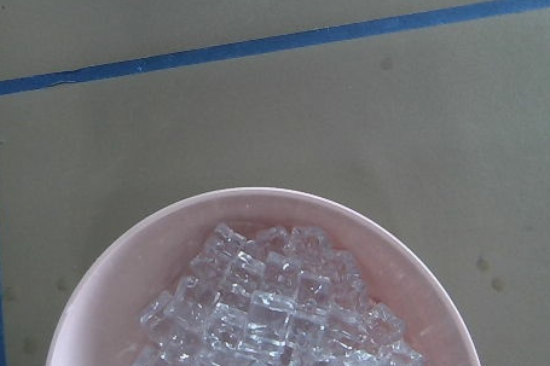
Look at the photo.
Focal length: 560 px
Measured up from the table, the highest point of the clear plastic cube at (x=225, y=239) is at 0.046 meters.
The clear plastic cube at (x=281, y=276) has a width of 0.019 meters.
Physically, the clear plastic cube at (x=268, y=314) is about 0.035 meters in length.
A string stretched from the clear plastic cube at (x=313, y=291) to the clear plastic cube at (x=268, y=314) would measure 0.028 meters.
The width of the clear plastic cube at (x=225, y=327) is 0.021 meters.
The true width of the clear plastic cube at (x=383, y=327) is 0.021 meters.
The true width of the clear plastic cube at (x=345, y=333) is 0.023 meters.
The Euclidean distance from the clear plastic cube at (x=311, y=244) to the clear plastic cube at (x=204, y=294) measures 0.067 meters.
